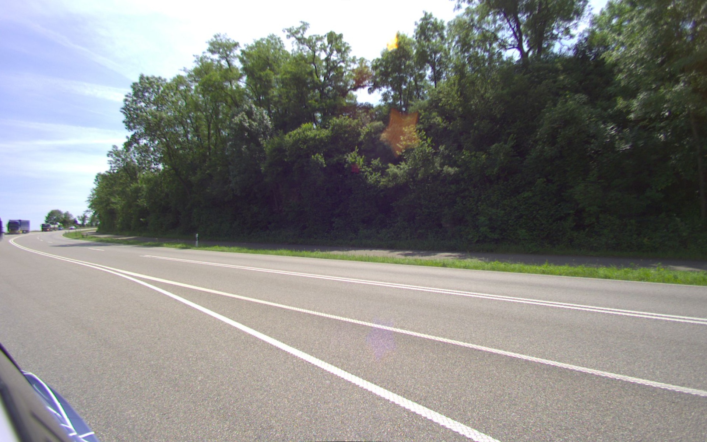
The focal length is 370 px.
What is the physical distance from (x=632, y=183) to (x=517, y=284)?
11493 mm

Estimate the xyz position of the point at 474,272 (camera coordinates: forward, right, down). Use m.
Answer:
(10.97, 3.78, 1.53)

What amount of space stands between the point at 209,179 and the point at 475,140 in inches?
1123

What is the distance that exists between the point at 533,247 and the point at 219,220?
3064 cm

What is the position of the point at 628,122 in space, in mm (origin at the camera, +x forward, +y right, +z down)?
(19431, 14820, -4981)

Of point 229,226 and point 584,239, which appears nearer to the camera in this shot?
point 584,239

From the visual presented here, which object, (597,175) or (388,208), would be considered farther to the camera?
(388,208)

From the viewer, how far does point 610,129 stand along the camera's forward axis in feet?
52.2

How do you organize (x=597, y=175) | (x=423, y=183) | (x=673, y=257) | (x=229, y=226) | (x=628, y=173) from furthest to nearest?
(x=229, y=226) > (x=423, y=183) > (x=597, y=175) > (x=628, y=173) > (x=673, y=257)

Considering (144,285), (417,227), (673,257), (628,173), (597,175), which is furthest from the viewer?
(417,227)

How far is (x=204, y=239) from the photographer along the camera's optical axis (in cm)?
3996

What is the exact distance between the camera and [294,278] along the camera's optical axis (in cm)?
1038

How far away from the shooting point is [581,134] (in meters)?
17.3

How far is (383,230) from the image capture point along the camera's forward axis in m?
24.6

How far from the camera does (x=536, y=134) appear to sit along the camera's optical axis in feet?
61.4

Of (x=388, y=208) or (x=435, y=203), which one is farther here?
(x=388, y=208)

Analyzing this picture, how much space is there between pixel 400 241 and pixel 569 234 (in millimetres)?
9093

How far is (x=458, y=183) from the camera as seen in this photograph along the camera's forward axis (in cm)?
2159

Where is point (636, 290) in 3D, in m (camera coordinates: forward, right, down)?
(7.59, 5.95, 1.43)

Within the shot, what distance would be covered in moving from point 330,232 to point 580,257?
16325 millimetres

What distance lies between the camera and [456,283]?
8.97 metres

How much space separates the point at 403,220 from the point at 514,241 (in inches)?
277

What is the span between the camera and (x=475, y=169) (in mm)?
19798
